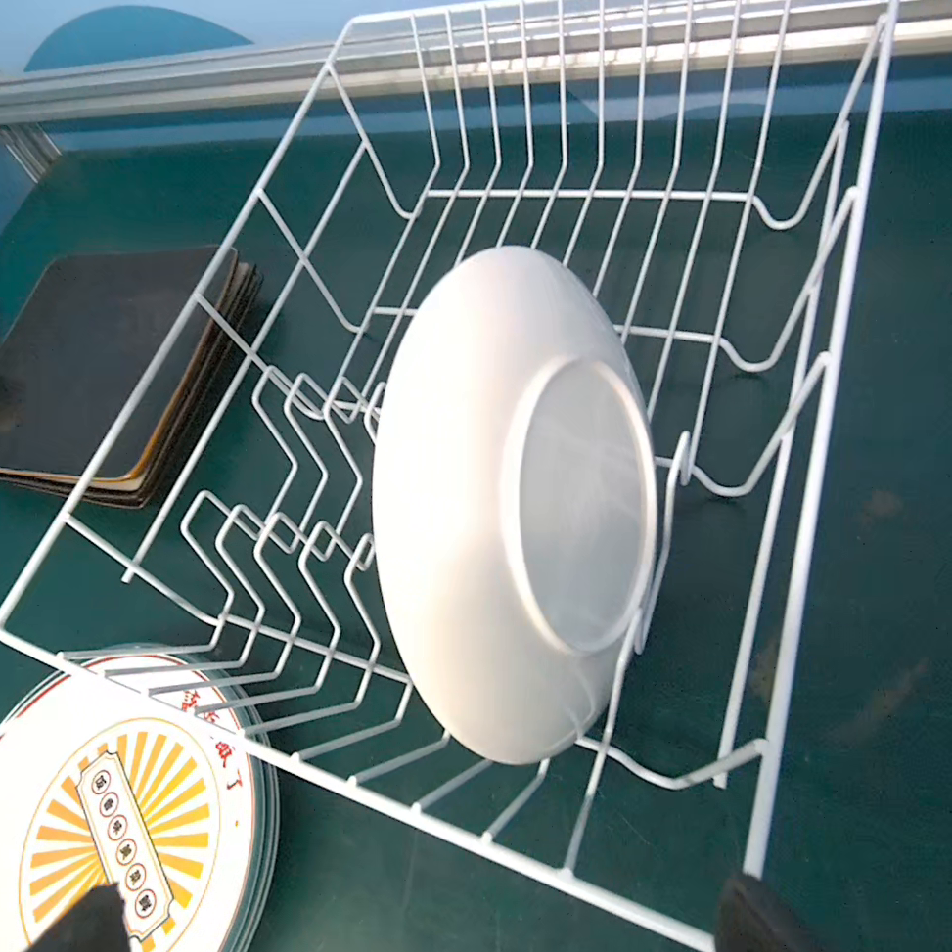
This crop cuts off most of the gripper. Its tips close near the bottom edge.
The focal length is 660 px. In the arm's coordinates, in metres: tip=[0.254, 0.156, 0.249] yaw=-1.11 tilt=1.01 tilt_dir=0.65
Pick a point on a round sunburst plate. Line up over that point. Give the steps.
Round sunburst plate: pixel (118, 793)
Spot straight below the gripper: (555, 927)
Error right in the image ≈ -0.241 m
Error up in the image ≈ 0.067 m
Image right, in the arm's axes = (cos(yaw), sin(yaw)) = (cos(-1.11), sin(-1.11)) = (0.445, -0.896)
Image up, in the arm's axes = (-sin(yaw), cos(yaw)) = (0.896, 0.445)
Move = error right × image right + error up × image up = -0.241 × (0.445, -0.896) + 0.067 × (0.896, 0.445) = (-0.047, 0.246) m
Goal = tip + move = (0.254, 0.156) + (-0.047, 0.246) = (0.207, 0.402) m
Distance to move = √((-0.047)² + 0.246²) = 0.250 m
Lined up before the move (within 0.02 m)? 0.250 ≥ 0.02, so no
